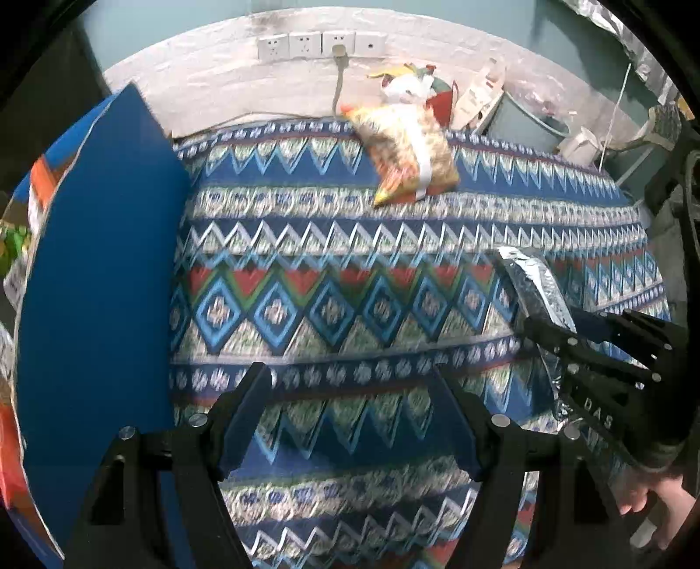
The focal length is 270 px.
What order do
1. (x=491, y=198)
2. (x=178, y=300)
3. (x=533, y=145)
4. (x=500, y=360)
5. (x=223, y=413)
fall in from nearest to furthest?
(x=223, y=413), (x=178, y=300), (x=500, y=360), (x=491, y=198), (x=533, y=145)

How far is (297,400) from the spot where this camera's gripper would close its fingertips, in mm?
43

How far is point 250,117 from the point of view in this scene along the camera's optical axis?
0.673 metres

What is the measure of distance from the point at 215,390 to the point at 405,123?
0.696ft

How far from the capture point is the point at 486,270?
19.7 cm

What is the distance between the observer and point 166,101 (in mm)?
516

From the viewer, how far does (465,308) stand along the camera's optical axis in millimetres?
185

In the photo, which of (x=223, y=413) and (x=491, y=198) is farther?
(x=491, y=198)

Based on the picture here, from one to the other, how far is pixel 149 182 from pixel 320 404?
0.181 metres

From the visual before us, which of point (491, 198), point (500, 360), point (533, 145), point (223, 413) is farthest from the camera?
point (533, 145)

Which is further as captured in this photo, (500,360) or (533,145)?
(533,145)

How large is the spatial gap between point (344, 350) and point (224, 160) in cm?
17.9

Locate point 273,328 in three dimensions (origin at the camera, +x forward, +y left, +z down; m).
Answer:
(0.158, 0.045, 0.020)

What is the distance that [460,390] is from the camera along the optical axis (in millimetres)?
88

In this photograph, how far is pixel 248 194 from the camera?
18.3 centimetres

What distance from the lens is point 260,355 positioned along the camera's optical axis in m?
0.150

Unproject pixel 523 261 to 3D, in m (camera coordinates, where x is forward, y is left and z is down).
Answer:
(0.172, -0.134, -0.026)

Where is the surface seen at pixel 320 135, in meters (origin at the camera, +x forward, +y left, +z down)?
(0.202, 0.024, -0.137)

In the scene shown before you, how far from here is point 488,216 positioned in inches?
8.32

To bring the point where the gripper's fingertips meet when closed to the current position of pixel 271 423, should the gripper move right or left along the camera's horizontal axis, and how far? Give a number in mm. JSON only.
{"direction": "left", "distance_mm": 44}

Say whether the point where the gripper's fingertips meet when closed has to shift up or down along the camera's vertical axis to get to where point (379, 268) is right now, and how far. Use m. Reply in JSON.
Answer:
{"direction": "up", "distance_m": 0.054}

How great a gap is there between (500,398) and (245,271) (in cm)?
20.1

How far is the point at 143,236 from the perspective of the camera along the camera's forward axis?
12.6 cm

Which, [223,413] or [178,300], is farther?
[178,300]

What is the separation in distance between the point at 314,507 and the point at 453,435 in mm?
107

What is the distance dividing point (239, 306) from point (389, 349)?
3.85 inches

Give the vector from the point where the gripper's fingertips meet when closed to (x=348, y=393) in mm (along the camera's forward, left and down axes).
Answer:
(25, -1, 25)
